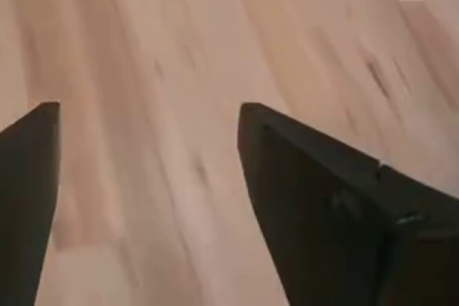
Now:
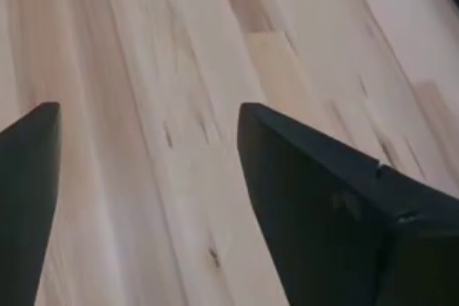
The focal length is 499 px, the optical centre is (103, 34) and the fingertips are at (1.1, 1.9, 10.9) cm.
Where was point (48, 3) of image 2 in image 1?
out of view
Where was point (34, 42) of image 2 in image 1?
out of view
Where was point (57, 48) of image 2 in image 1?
out of view
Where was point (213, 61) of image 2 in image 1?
out of view
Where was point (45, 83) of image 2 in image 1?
[43, 29]
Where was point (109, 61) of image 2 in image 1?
[101, 5]
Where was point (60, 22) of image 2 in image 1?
out of view
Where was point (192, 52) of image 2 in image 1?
out of view
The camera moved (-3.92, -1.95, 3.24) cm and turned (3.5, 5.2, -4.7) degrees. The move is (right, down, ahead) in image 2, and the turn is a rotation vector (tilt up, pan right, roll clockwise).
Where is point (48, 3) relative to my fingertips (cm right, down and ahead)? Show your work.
In image 1: out of view, so can't triangulate
Estimated depth ≈ 36.2 cm
Right of the camera = (x - centre x) * depth / focal length = (48 - 103) * 36.2 / 499 = -4.0 cm
Down from the camera = (y - centre y) * depth / focal length = (3 - 34) * 36.2 / 499 = -2.2 cm
From the fingertips = (right, down, depth) - fingertips = (-4.0, -2.2, 36.2) - (1.1, 1.9, 10.9) = (-5.1, -4.1, 25.3) cm
Between the fingers? no
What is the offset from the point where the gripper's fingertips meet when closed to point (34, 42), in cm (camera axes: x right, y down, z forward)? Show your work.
In image 1: out of view, so can't triangulate
Estimated depth ≈ 34.4 cm
Right of the camera = (x - centre x) * depth / focal length = (34 - 103) * 34.4 / 499 = -4.8 cm
Down from the camera = (y - centre y) * depth / focal length = (42 - 34) * 34.4 / 499 = 0.6 cm
From the fingertips = (right, down, depth) - fingertips = (-4.8, 0.6, 34.4) - (1.1, 1.9, 10.9) = (-5.9, -1.3, 23.5) cm
Between the fingers? no
